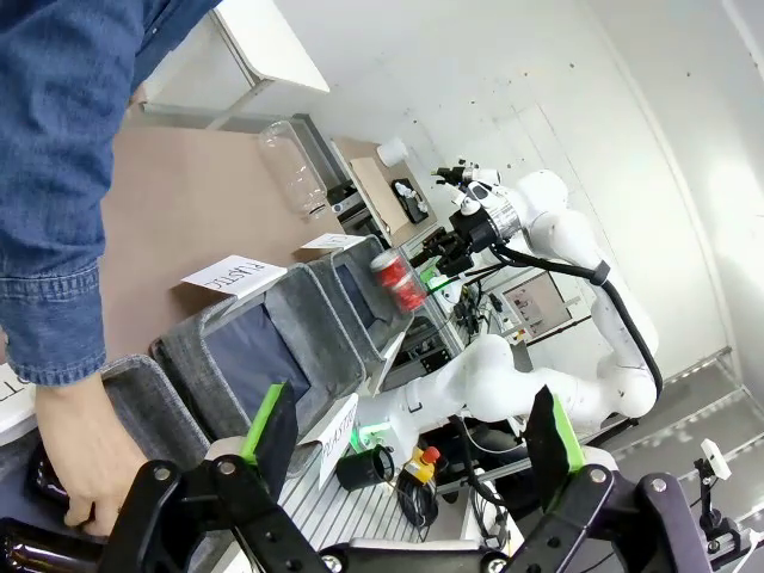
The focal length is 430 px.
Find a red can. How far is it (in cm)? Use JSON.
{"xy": [404, 284], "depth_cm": 102.3}
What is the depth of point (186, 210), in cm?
67.4
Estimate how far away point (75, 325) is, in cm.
22.3
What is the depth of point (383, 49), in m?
3.00
